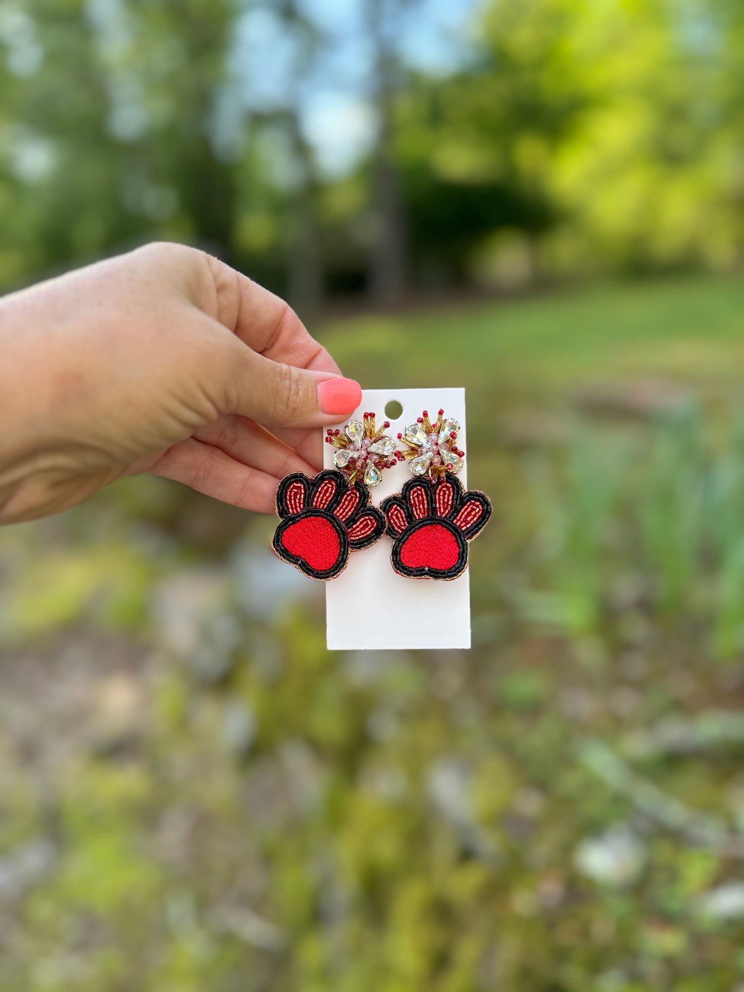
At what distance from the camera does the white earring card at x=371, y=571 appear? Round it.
Looks like 41 centimetres.
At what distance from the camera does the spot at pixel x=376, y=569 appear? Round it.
Looks like 41 centimetres.
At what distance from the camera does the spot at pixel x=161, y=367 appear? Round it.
Looks like 36 centimetres.
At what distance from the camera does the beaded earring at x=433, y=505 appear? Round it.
Looks like 40 centimetres.
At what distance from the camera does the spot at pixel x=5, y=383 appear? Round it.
Looks like 36 centimetres.
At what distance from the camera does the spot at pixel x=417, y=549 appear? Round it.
Looks like 40 centimetres.
